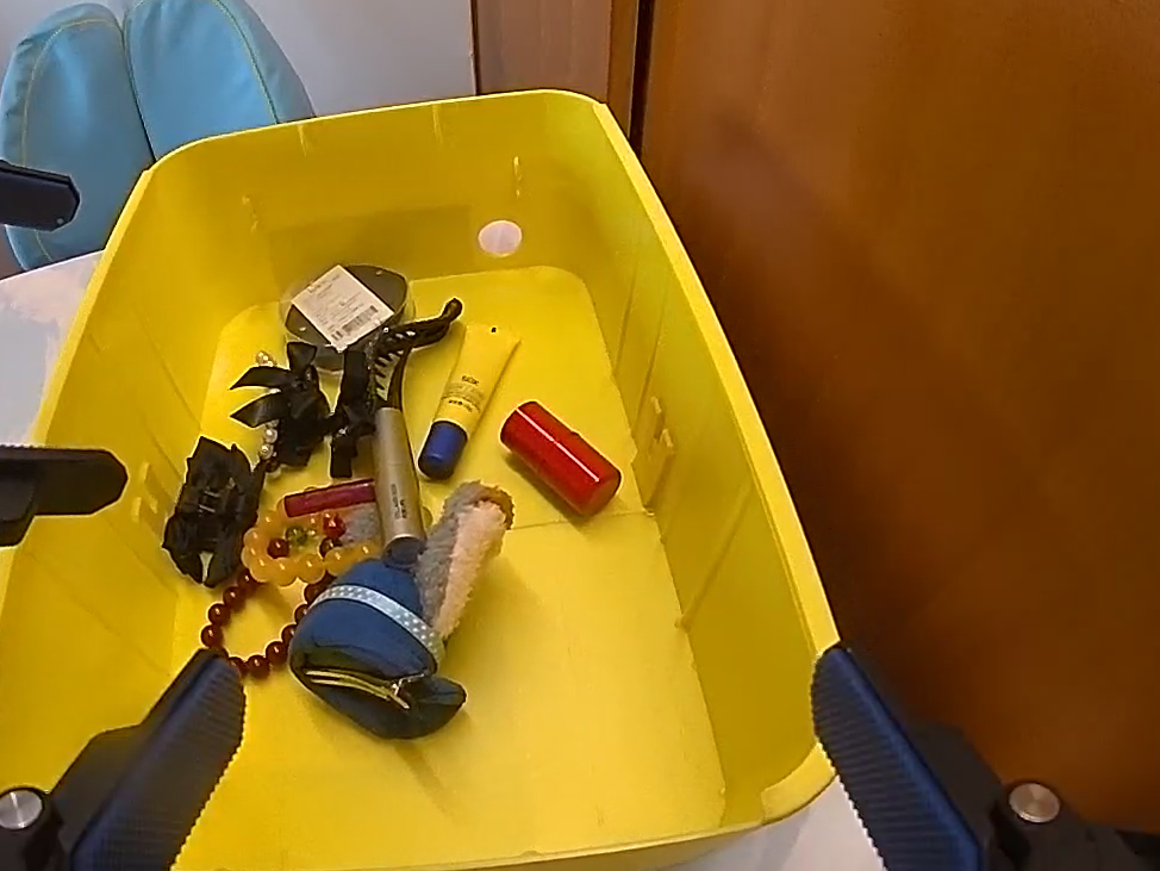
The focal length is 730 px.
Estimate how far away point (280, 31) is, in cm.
99.5
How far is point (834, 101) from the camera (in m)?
0.26
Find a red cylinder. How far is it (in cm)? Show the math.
Location: (560, 458)
Edges: (509, 416), (608, 505)
Apparent span = √((608 - 509)² + (505 - 416)²) = 133 px
Actual span ≈ 5.9 cm
Distance from the camera = focal length × actual span / apparent span = 730 × 5.9 / 133 = 32.4 cm
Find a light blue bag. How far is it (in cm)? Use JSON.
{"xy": [167, 73], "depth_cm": 71.4}
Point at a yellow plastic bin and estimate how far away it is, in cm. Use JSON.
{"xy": [644, 228], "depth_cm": 27.6}
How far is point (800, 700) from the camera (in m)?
0.17
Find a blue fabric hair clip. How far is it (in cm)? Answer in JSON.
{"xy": [363, 651], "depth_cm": 23.3}
